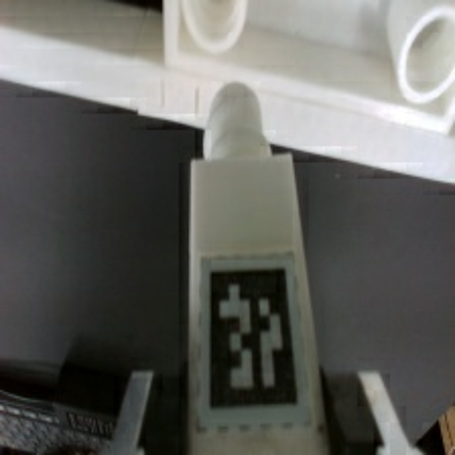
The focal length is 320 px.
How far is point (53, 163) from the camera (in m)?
0.255
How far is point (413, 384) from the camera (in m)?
0.370
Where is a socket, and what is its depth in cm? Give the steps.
Pixel: (210, 21)
Opposite edges: (187, 27), (242, 27)
Apparent size = 242 − 187 = 55 px
Real size ≈ 2.8 cm
Depth = focal length × real size ÷ apparent size = 320 × 2.8 ÷ 55 = 16.3 cm
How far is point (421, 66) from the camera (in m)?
0.182
